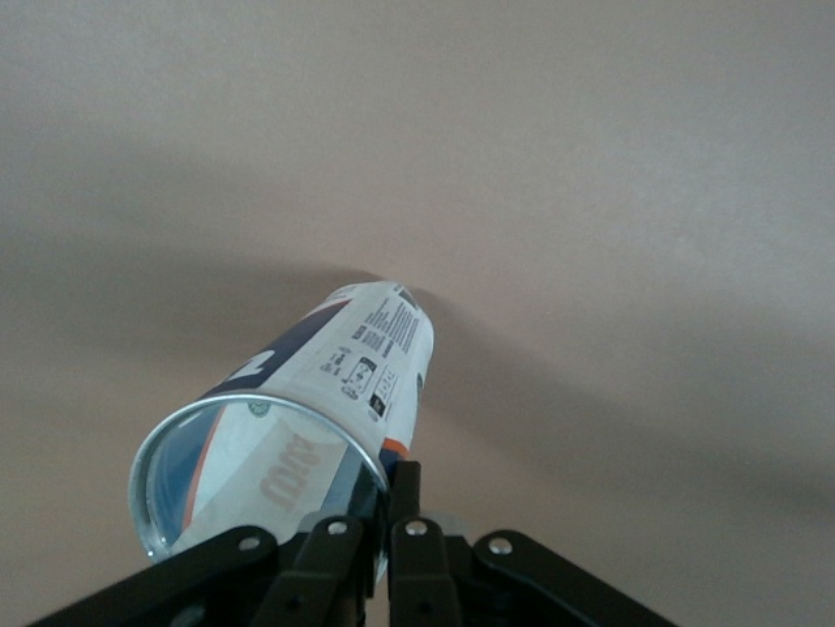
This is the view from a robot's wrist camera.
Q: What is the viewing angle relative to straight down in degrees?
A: 14
